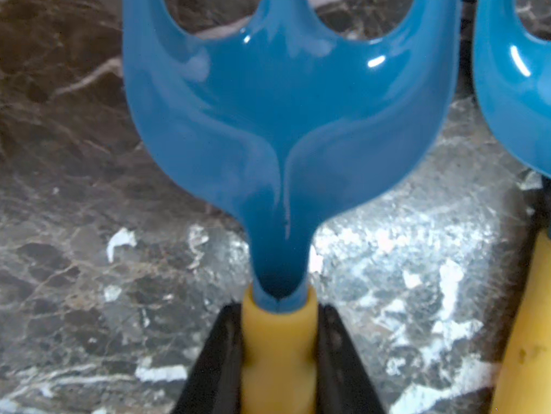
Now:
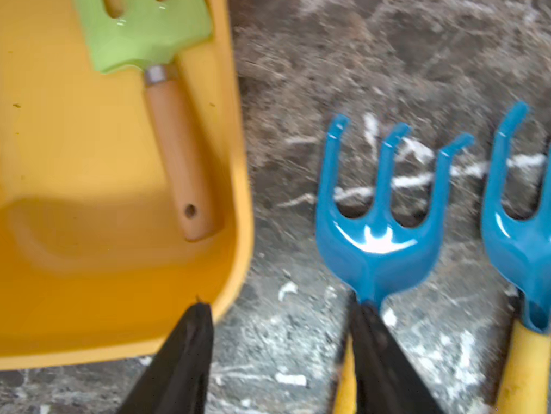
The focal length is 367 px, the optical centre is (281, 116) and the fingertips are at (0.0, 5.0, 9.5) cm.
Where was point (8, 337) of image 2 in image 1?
out of view
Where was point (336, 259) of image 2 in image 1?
[196, 158]
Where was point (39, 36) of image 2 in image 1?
out of view
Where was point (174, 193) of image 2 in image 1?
out of view
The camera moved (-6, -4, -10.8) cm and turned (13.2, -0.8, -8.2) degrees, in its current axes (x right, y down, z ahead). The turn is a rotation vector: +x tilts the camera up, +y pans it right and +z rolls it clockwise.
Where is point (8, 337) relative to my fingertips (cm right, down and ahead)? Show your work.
Match in image 1: out of view, so can't triangulate
Estimated depth ≈ 16.5 cm
Right of the camera ≈ -12.3 cm
Down from the camera ≈ 9.3 cm
From the fingertips = (right, down, depth) − fingertips = (-12.3, 9.3, 16.5) − (0.0, 5.0, 9.5) = (-12.3, 4.3, 7.0) cm
Is that point where the fingertips would close? no
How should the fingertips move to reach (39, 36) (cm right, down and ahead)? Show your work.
Match in image 1: out of view, so can't triangulate
Estimated depth ≈ 21.2 cm
Right of the camera ≈ -14.0 cm
Down from the camera ≈ -4.3 cm
From the fingertips = (right, down, depth) − fingertips = (-14.0, -4.3, 21.2) − (0.0, 5.0, 9.5) = (-14.0, -9.3, 11.7) cm
Is that point where the fingertips would close? no
